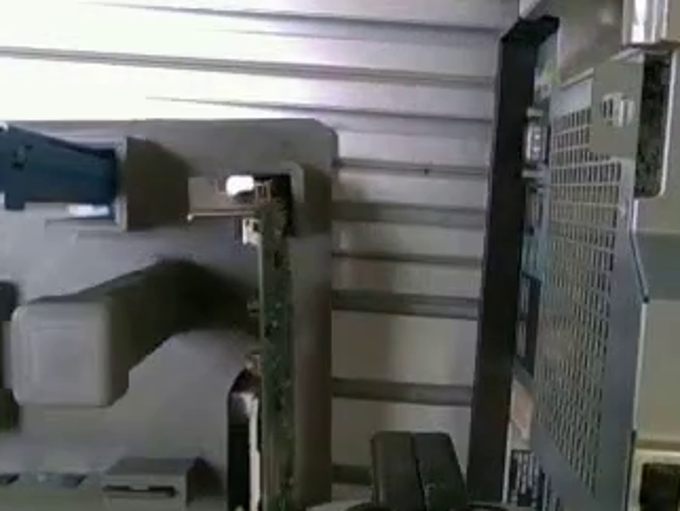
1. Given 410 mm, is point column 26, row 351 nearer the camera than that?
Yep
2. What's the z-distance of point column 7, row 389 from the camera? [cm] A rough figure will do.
36 cm
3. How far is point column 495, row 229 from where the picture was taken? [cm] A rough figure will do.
35 cm
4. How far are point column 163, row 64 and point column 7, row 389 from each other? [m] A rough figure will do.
0.16 m
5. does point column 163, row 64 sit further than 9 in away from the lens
Yep
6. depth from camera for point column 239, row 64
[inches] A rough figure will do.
14 in
